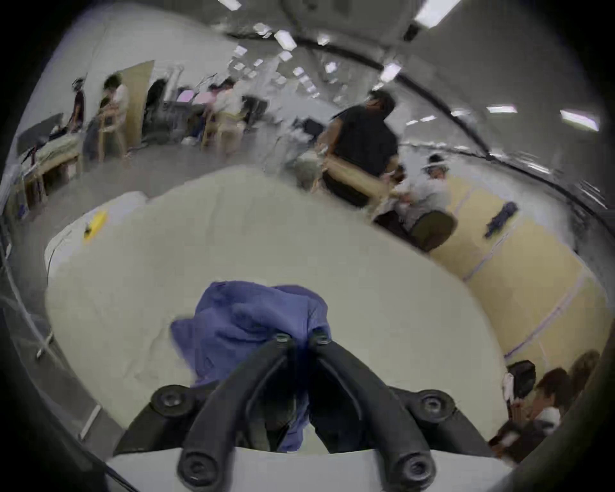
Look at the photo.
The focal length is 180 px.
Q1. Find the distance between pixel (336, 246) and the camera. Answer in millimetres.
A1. 701 mm

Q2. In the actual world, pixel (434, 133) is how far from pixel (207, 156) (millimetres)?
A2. 7446 mm

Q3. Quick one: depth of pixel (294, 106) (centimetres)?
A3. 584.7 cm

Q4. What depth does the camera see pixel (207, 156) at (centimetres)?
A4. 225.9 cm

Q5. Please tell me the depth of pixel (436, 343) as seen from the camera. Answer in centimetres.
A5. 48.6 cm

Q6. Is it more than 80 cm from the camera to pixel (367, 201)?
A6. yes

